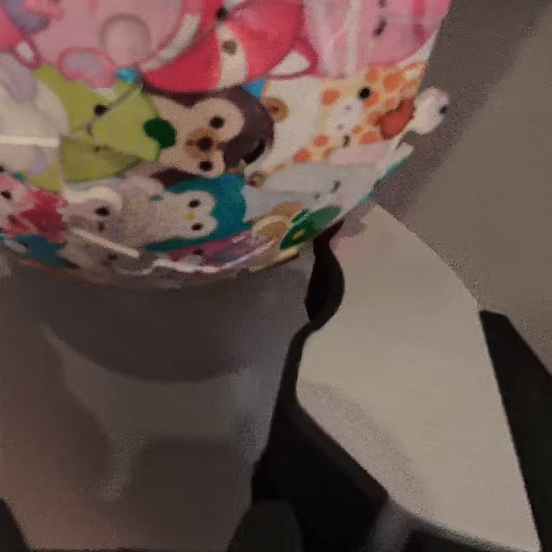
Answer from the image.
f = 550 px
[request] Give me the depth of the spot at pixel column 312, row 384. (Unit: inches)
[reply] around 3 inches
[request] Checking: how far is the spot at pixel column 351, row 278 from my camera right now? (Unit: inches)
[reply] around 4 inches
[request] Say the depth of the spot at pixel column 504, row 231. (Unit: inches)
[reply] around 9 inches
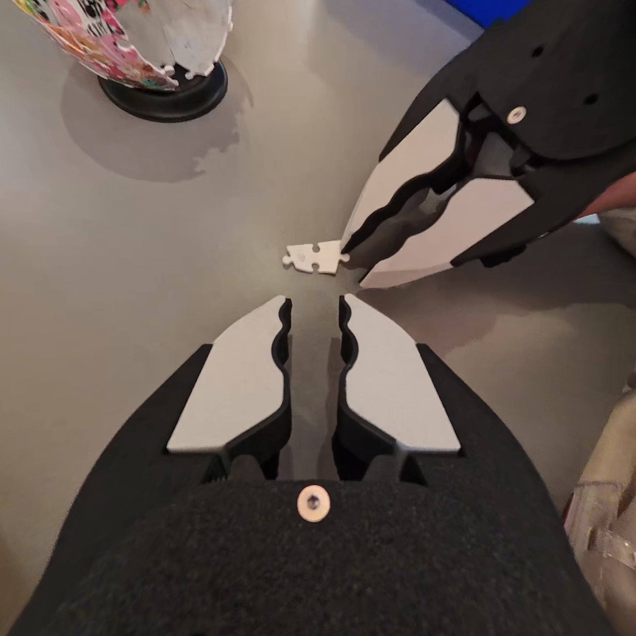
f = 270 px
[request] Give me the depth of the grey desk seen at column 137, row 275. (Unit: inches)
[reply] around 7 inches
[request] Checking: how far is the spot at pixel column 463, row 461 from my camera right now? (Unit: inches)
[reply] around 2 inches
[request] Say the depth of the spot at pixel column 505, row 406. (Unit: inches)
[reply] around 7 inches
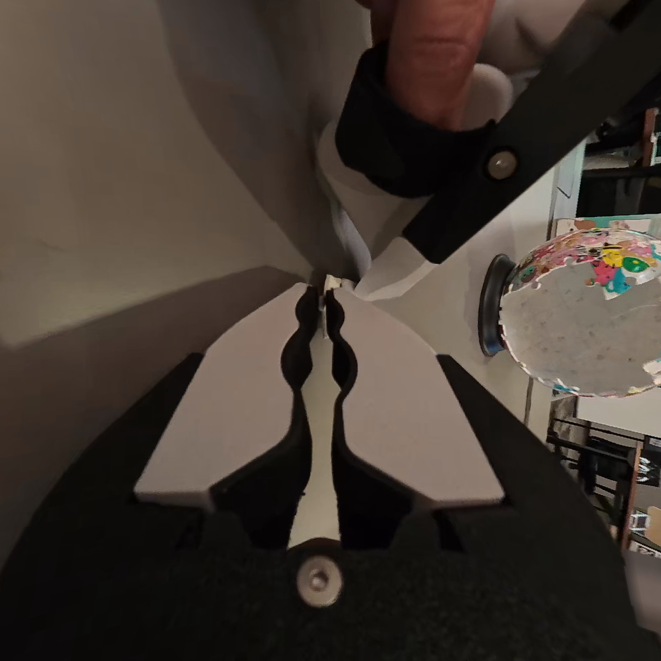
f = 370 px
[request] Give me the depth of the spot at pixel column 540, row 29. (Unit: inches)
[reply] around 3 inches
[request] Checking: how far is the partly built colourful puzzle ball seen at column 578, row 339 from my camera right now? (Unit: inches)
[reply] around 10 inches
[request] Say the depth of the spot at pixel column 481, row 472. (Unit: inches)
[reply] around 3 inches
